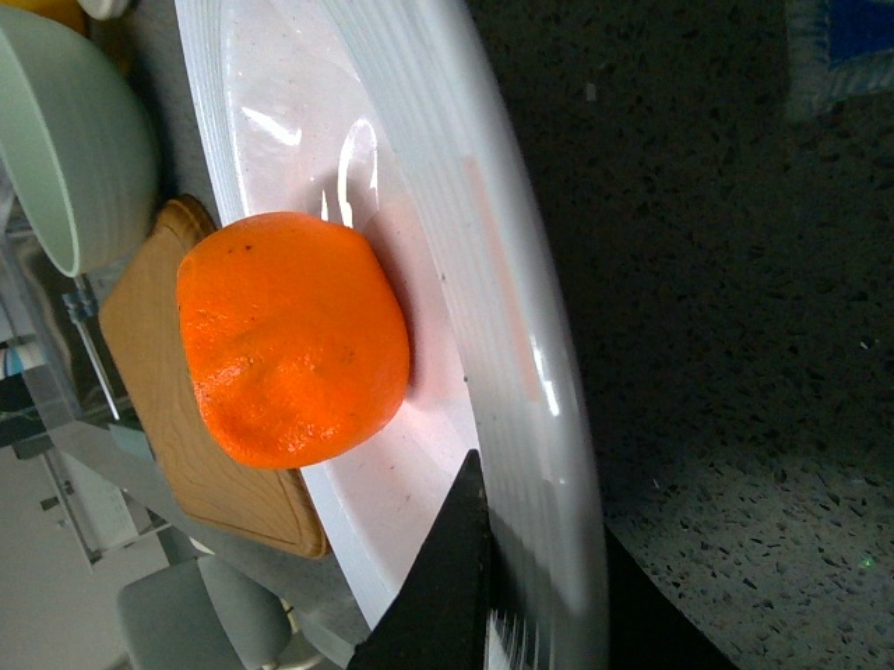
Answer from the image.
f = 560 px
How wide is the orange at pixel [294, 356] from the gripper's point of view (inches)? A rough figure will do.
2 in
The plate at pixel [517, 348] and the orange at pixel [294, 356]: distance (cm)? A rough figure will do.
9 cm
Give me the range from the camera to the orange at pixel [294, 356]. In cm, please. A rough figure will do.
14 cm
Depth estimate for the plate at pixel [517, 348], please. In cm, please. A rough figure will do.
6 cm
